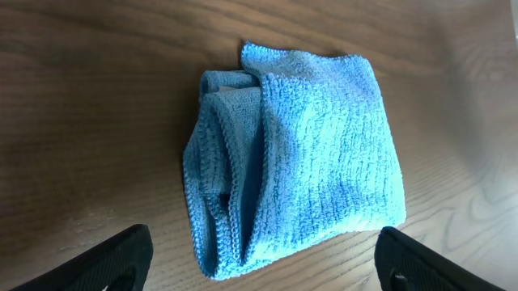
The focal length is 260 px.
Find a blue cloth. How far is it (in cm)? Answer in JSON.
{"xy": [294, 179], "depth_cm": 14.1}
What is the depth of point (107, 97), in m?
0.125
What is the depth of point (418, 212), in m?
0.290
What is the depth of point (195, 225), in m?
0.141
